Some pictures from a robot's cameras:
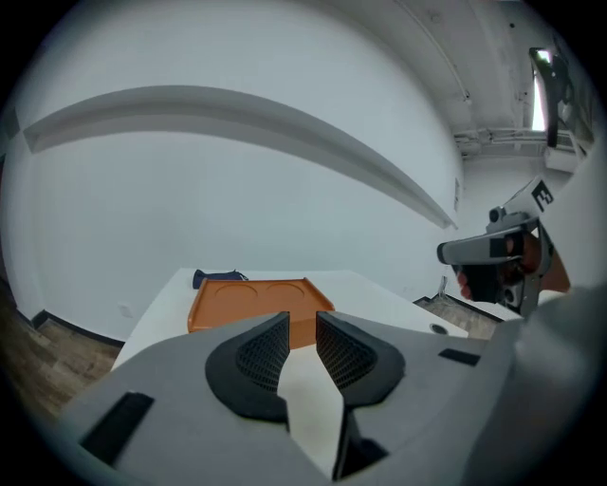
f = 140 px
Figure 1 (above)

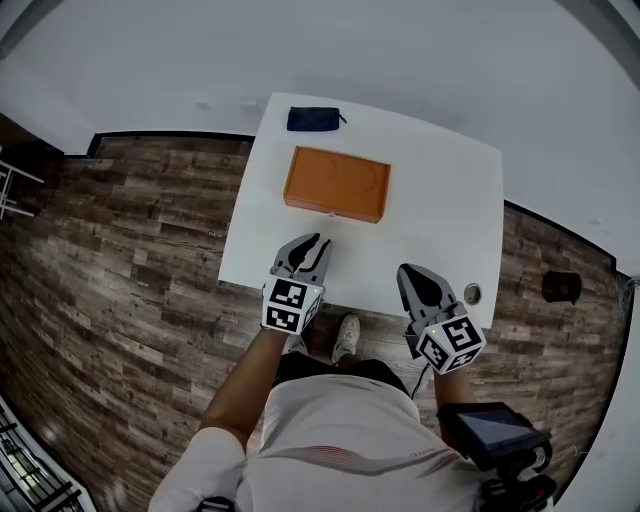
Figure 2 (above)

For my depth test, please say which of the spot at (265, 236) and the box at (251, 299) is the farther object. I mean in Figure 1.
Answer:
The spot at (265, 236).
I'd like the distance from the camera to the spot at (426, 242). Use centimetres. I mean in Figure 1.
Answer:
~157.7 cm.
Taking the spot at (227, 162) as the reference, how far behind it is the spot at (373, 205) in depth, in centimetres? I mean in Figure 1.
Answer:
~42.9 cm.
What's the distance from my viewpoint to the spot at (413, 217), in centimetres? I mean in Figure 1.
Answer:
~131.0 cm.
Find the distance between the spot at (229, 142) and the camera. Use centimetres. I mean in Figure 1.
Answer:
~55.6 cm.
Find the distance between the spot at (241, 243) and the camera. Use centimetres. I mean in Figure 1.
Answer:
~67.9 cm.
